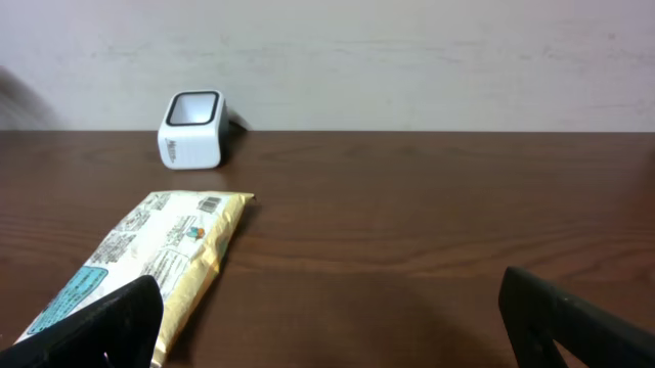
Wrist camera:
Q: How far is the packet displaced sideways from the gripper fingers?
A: 14.6cm to the left
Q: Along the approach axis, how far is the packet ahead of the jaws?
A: approximately 17.7cm
